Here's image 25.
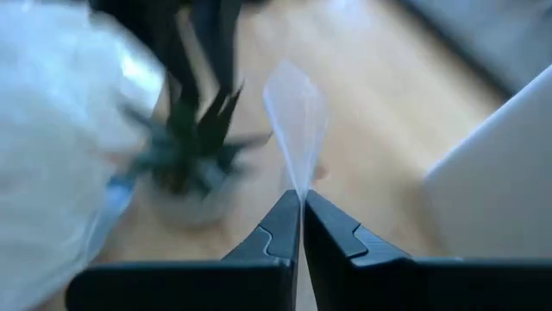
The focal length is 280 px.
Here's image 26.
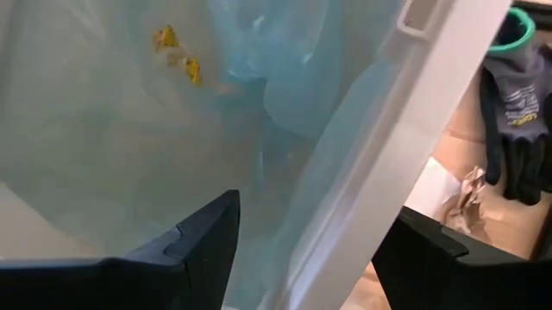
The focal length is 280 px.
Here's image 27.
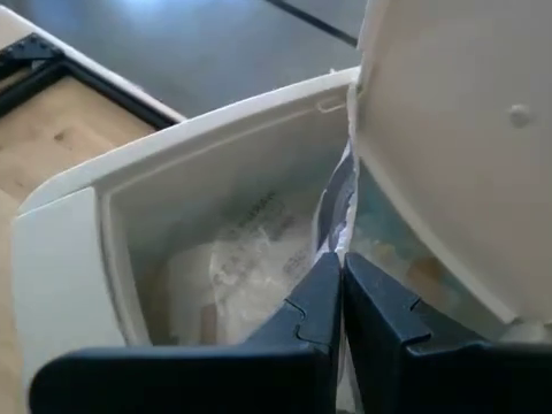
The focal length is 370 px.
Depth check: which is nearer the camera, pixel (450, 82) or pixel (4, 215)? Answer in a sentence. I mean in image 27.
Comparing pixel (450, 82) with pixel (4, 215), the nearer to the camera is pixel (450, 82).

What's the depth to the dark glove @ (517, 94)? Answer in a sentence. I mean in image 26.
From the lens, the dark glove @ (517, 94) is about 31.9 cm away.

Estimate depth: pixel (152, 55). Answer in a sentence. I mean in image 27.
The camera is separated from pixel (152, 55) by 177.3 cm.

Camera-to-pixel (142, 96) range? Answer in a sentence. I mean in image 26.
Pixel (142, 96) is at a depth of 22.2 cm.

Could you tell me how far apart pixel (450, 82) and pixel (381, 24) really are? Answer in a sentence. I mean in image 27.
The actual distance between pixel (450, 82) and pixel (381, 24) is close to 4.3 cm.

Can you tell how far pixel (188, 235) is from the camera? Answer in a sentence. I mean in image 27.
Pixel (188, 235) sits 20.3 cm from the camera.

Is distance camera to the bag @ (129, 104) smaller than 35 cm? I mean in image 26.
Yes

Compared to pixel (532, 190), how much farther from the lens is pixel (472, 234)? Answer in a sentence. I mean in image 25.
The difference in camera distance, pixel (472, 234) minus pixel (532, 190), is 5.4 cm.

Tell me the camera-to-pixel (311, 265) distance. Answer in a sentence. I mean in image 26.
Pixel (311, 265) sits 7.0 cm from the camera.

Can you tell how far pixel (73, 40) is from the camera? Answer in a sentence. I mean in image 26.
Pixel (73, 40) sits 19.7 cm from the camera.

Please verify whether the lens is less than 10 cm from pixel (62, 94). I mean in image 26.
No

